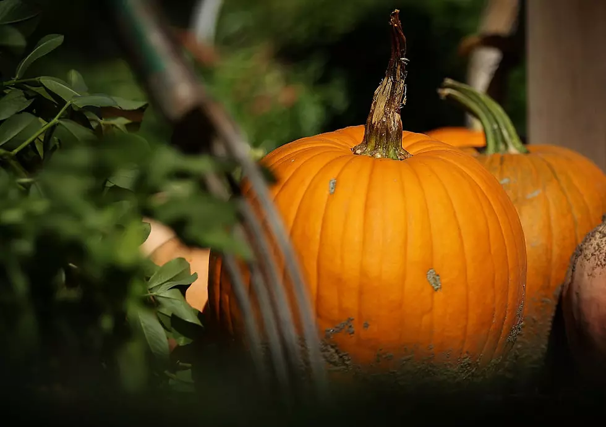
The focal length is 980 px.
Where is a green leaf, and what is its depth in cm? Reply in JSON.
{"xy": [151, 331], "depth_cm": 82.9}
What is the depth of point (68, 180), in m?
0.66
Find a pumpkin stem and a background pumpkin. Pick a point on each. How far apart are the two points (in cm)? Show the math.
Pumpkin stem: at (388, 104), depth ≈ 92.4 cm
Background pumpkin: at (396, 241), depth ≈ 86.0 cm
Gap in the image plane ≈ 12.7 cm
Depth gap = 92.4 − 86.0 = 6.4 cm
Total distance = √(gap in the image plane² + depth gap²) = √(12.7² + 6.4²) = 14.2 cm
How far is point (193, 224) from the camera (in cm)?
63.9
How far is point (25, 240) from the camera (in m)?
0.67
